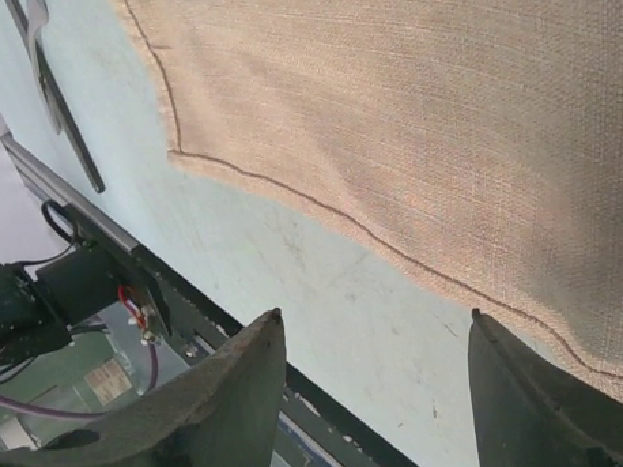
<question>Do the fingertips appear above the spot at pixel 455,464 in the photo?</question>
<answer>yes</answer>
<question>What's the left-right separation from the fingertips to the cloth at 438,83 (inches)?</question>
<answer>0.6 inches right</answer>
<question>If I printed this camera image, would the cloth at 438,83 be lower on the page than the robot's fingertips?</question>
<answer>no</answer>
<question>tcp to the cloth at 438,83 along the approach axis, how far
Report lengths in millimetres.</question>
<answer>46 millimetres</answer>
